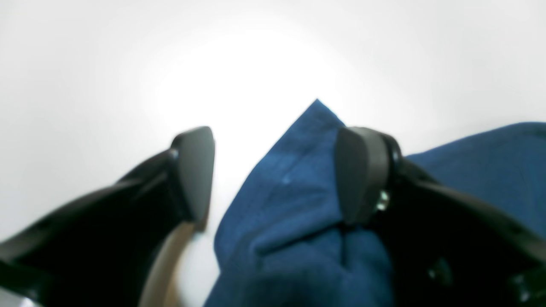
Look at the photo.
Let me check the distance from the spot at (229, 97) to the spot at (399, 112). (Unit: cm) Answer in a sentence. That's roughly 9.3 cm.
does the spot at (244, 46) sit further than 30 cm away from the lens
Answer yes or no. No
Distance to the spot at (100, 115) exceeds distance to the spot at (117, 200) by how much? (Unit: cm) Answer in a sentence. The gap is 5.6 cm.
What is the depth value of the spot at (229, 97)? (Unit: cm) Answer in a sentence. I'd say 12.3 cm.
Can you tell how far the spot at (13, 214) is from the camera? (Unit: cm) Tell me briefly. Roughly 10.5 cm from the viewpoint.
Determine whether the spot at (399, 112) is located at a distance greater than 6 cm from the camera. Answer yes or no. Yes
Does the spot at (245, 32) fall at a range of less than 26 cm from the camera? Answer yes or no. Yes
